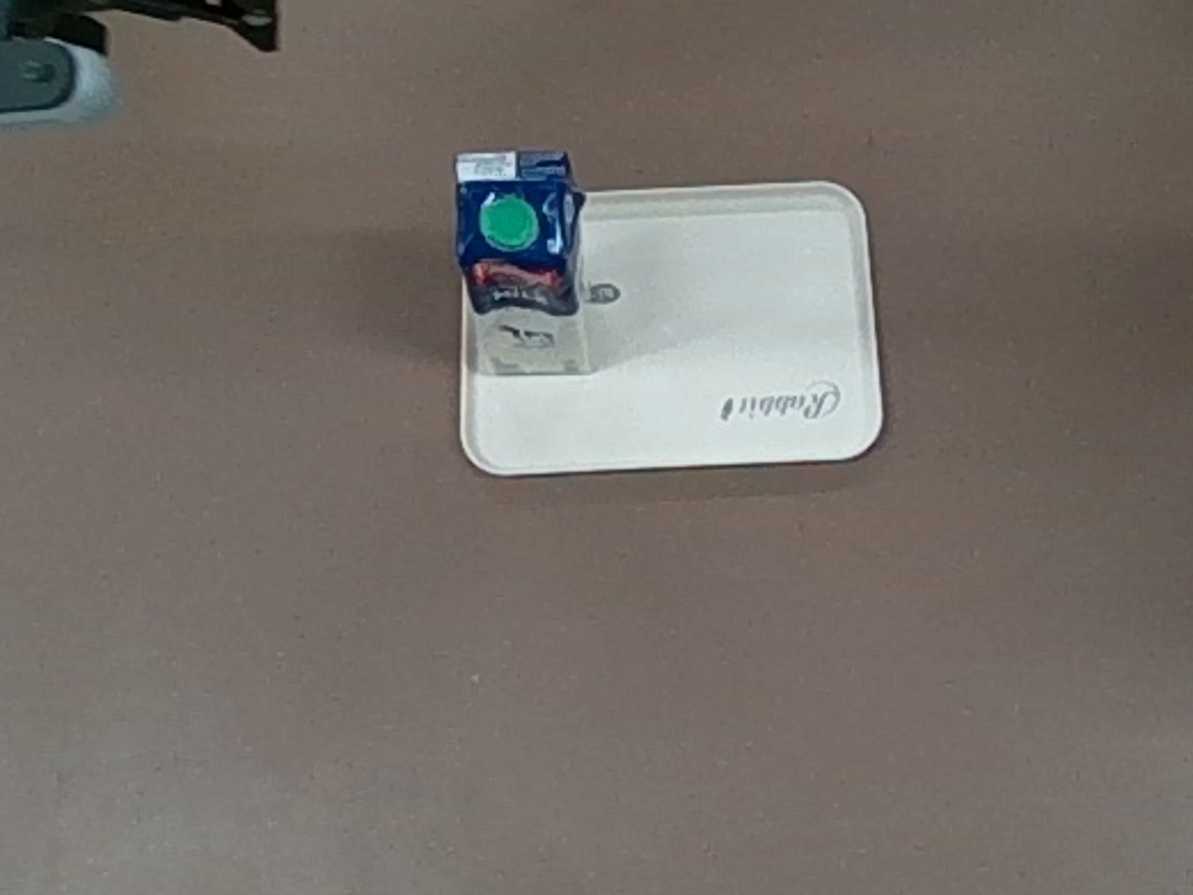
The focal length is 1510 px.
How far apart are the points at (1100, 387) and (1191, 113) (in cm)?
24.6
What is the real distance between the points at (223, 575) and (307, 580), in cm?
6.1
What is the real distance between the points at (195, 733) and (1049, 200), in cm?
73.3
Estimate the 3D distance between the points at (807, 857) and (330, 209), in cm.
59.0
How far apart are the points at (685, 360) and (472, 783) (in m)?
0.333
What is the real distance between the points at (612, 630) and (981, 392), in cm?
31.8
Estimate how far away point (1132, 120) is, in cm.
118.4
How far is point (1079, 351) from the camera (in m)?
1.116
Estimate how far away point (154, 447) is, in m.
1.110
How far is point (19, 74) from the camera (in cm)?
53.1
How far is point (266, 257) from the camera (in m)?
1.158
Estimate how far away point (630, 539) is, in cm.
107.9
